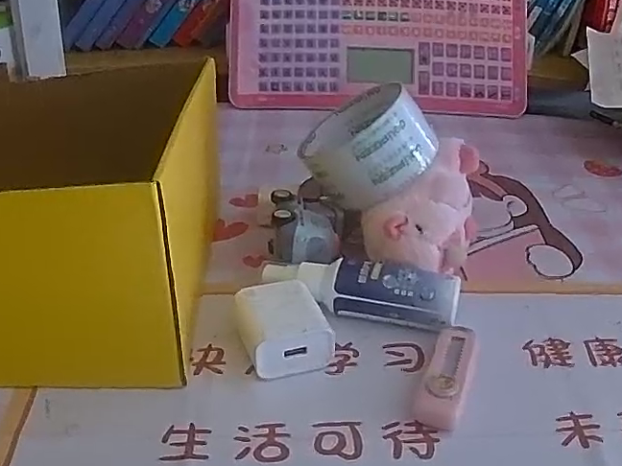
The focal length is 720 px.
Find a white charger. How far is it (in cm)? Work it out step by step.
Pixel: (284, 332)
Edge pixels: (243, 342), (324, 315)
Apparent span = sqrt((324 - 243)^2 + (342 - 315)^2) = 85 px
Physical span: about 4.6 cm
Distance from the camera = focal length * physical span / apparent span = 720 * 4.6 / 85 = 39.0 cm
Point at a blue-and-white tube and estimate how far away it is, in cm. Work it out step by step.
Pixel: (390, 286)
Edge pixels: (262, 274), (457, 303)
Apparent span = sqrt((457 - 262)^2 + (303 - 274)^2) = 197 px
Physical span: about 11.7 cm
Distance from the camera = focal length * physical span / apparent span = 720 * 11.7 / 197 = 42.8 cm
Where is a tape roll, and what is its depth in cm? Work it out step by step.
Pixel: (370, 147)
Edge pixels: (318, 182), (424, 116)
Apparent span = sqrt((424 - 318)^2 + (182 - 116)^2) = 125 px
Physical span: about 7.9 cm
Distance from the camera = focal length * physical span / apparent span = 720 * 7.9 / 125 = 45.5 cm
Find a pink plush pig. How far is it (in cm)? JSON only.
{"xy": [428, 219], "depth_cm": 42.7}
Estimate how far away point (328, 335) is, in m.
0.383
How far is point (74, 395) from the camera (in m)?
0.371
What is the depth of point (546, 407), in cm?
36.6
